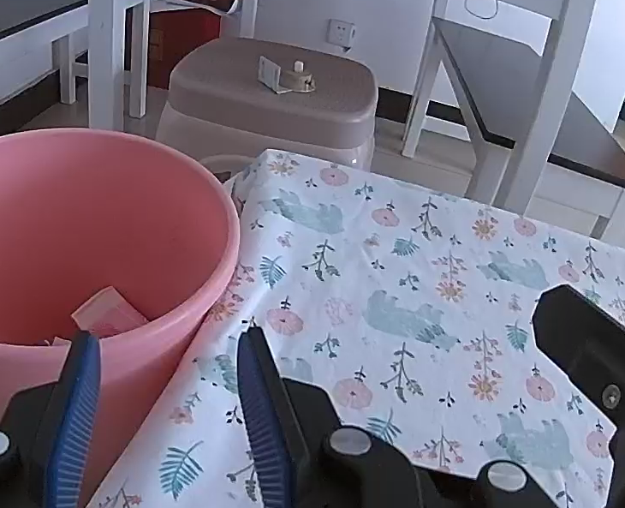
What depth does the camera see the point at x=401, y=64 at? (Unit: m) 1.77m.
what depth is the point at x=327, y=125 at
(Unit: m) 0.61m.
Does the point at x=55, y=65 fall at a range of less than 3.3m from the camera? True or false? True.
